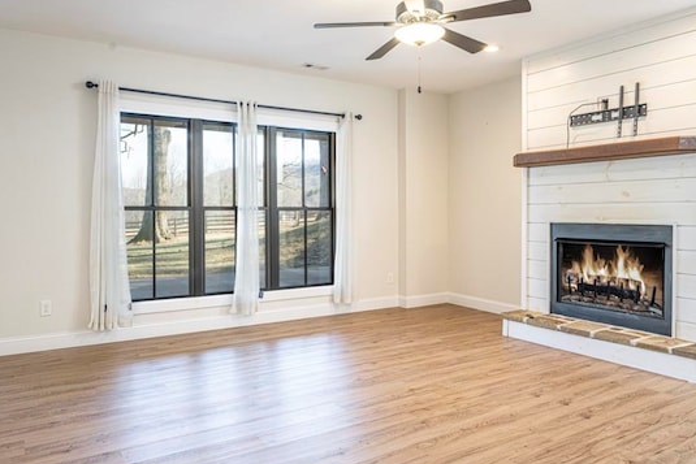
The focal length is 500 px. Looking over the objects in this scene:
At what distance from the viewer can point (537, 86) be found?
494cm

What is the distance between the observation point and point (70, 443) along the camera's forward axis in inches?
103

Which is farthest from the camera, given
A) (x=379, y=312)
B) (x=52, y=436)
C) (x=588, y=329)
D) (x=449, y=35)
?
(x=379, y=312)

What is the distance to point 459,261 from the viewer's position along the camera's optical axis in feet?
21.8

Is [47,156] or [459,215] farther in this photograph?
[459,215]

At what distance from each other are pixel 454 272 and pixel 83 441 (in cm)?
500

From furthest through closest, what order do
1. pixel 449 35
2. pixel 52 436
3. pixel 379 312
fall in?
1. pixel 379 312
2. pixel 449 35
3. pixel 52 436

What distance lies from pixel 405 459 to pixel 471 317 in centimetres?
355

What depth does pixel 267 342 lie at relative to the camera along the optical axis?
4711 millimetres

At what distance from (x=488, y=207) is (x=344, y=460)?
4.37m

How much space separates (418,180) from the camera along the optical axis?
255 inches

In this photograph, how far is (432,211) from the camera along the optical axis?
6.63 metres

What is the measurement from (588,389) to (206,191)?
3889 mm

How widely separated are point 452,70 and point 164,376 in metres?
4.24

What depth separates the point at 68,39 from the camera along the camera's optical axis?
437cm

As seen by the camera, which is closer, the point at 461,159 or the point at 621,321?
the point at 621,321

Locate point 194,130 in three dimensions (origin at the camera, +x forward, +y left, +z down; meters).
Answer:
(5.12, 1.60, -1.06)

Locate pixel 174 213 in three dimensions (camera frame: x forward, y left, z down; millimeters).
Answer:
(5070, 1776, -188)

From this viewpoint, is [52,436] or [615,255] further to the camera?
[615,255]

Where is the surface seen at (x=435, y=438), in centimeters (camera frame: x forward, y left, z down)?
(275, -47, 111)

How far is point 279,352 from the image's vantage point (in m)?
4.36

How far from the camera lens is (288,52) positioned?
15.9ft

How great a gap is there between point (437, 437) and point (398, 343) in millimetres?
1924
